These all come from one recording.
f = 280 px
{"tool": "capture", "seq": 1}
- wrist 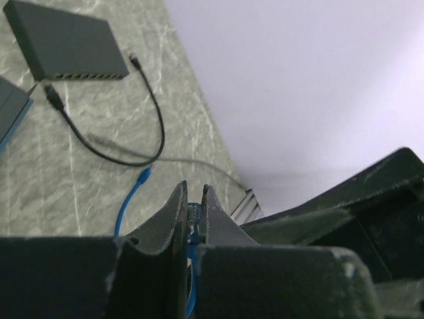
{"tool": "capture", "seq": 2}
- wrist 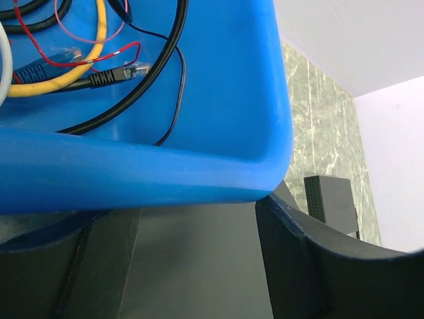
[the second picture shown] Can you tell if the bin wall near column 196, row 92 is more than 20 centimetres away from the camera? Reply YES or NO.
NO
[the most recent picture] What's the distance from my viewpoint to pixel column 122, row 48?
I'd say 20.3 centimetres.
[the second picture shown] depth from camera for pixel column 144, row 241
Maybe 16.3 centimetres.
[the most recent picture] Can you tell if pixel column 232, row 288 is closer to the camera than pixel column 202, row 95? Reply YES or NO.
NO
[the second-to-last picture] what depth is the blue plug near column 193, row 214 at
10.2 centimetres from the camera.
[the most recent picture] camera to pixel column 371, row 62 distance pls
62.3 centimetres.
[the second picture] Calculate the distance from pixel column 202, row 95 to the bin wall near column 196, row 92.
Close to 0.6 centimetres.
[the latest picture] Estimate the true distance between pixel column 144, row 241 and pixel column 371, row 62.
My estimate is 66.8 centimetres.
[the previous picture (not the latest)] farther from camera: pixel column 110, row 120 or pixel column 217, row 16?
Pixel column 217, row 16 is the farther one.
